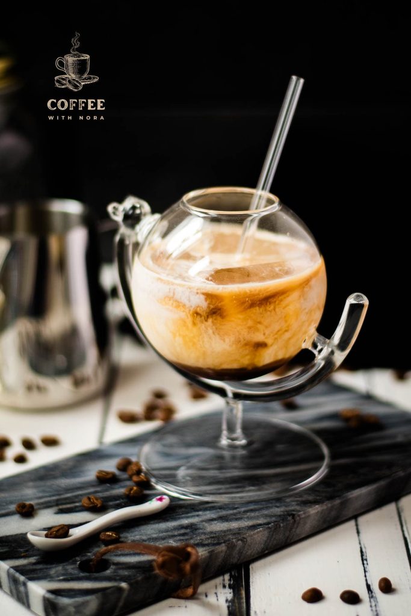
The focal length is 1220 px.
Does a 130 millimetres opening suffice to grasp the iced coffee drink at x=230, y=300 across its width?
Yes
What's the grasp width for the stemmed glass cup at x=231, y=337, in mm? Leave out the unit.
101
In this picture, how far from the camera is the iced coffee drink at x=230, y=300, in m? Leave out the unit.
0.55
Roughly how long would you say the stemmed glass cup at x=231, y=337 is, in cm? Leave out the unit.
15
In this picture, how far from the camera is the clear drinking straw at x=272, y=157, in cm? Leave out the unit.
59
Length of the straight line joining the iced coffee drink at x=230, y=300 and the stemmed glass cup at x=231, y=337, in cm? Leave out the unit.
2
